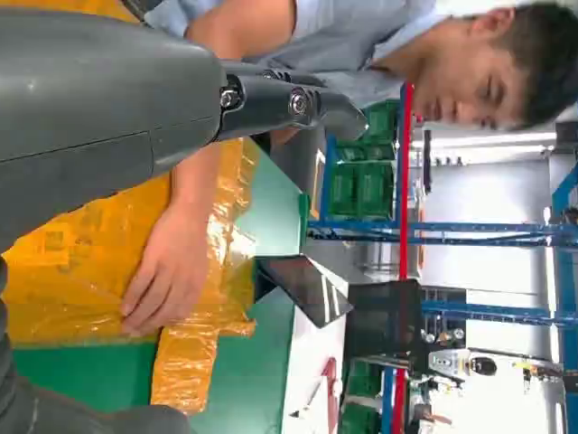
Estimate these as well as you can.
The surface at x=25, y=318 and the surface at x=162, y=278: distance? Roughly is fine. Say it as you would aloud.
Thirteen centimetres
The surface at x=178, y=189 and the surface at x=53, y=294: distance? Roughly is fine. Say it as you would aloud.
Seventeen centimetres
The surface at x=54, y=244 and the surface at x=21, y=312: distance? Roughly is fine. Say it as you would aloud.
Six centimetres
Work out how far the surface at x=54, y=244 is from the camera's viewpoint. Roughly is fine. Say it as you would aloud.
Thirty-one centimetres
